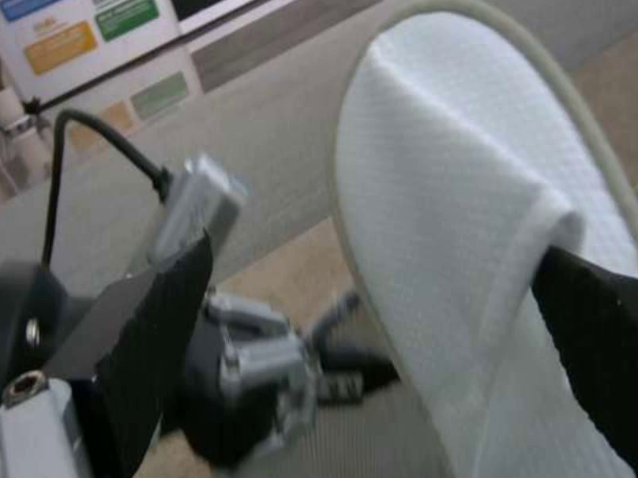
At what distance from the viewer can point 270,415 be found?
0.192 m

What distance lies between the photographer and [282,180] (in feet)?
4.271

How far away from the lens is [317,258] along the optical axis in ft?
3.022

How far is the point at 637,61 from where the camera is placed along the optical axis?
0.969m

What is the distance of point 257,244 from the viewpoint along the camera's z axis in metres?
1.082

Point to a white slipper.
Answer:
(448,205)

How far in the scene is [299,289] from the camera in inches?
33.82

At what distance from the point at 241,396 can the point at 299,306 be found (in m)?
0.645

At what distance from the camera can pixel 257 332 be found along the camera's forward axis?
213mm

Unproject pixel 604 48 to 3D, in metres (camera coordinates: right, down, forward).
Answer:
(0.853, -0.428, 1.093)

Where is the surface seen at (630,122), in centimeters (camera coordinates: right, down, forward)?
(69.4, -19.5, 80.9)

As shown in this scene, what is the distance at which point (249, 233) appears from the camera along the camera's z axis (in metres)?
1.136

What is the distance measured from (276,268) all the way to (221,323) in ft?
2.492
